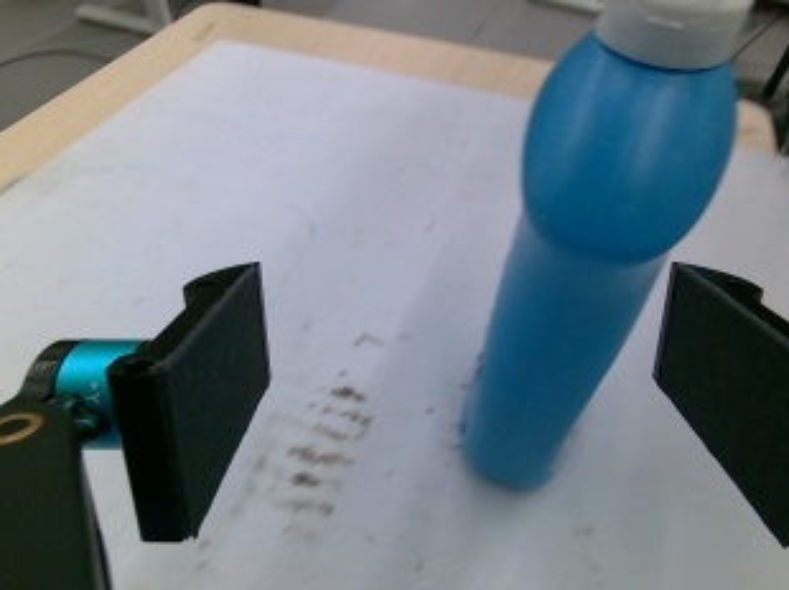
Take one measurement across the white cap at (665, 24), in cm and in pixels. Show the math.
Real size ≈ 2.8 cm
Opposite edges: (599, 24), (741, 24)
Size in pixels = 741 − 599 = 142 px
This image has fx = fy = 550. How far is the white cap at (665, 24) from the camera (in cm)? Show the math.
Distance = focal length × real size / size in pixels = 550 × 2.8 / 142 = 10.8 cm
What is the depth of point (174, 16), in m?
2.035
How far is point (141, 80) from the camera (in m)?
0.491
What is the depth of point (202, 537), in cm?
21.4
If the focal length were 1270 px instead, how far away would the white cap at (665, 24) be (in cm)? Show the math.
Distance = focal length × real size / size in pixels = 1270 × 2.8 / 142 = 25.0 cm
